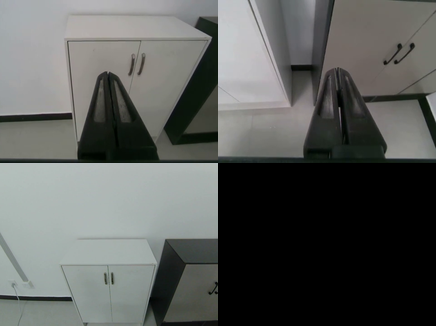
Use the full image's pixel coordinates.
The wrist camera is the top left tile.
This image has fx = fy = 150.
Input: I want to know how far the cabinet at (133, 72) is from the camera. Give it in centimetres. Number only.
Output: 62.0
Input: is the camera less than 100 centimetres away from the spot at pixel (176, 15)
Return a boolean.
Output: true
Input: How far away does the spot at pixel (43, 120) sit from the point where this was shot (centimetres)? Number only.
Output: 113.5
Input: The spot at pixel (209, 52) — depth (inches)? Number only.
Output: 30.5
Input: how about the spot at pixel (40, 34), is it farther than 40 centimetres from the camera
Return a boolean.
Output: true
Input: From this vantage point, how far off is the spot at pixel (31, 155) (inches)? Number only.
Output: 37.5
